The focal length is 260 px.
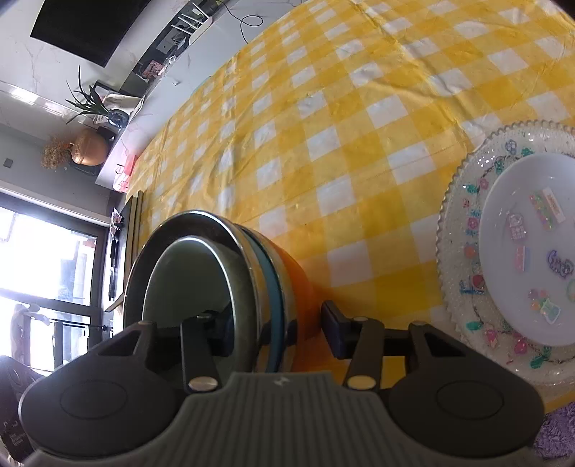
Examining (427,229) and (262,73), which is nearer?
(427,229)

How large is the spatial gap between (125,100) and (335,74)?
6.363ft

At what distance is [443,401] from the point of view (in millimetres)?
45

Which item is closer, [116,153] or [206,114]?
[206,114]

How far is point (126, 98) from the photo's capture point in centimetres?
150.0

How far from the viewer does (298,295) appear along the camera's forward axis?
0.123m

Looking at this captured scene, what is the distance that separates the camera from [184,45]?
120.9cm

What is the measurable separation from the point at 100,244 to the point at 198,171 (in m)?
2.536

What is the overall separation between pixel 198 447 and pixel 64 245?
2916 millimetres

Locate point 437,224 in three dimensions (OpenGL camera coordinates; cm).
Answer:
(8.9, 1.0, -13.6)

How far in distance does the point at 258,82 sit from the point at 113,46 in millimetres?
1632

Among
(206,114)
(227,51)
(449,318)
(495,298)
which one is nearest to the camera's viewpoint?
(495,298)

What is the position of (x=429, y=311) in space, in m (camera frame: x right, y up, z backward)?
(0.087, -0.042, -0.140)

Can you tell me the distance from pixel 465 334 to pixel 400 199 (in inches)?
3.88

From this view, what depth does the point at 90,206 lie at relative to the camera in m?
2.096

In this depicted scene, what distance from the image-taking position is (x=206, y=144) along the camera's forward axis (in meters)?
0.370

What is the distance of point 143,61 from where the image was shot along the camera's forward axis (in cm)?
137.8

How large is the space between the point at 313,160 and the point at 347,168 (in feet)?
0.122

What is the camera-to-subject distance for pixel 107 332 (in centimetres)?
181.9

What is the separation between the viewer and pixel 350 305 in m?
0.176

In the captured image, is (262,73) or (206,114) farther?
(206,114)

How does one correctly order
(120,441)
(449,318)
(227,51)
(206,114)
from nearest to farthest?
(120,441) < (449,318) < (206,114) < (227,51)

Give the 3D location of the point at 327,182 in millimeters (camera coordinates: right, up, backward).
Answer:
(36, 48, -214)
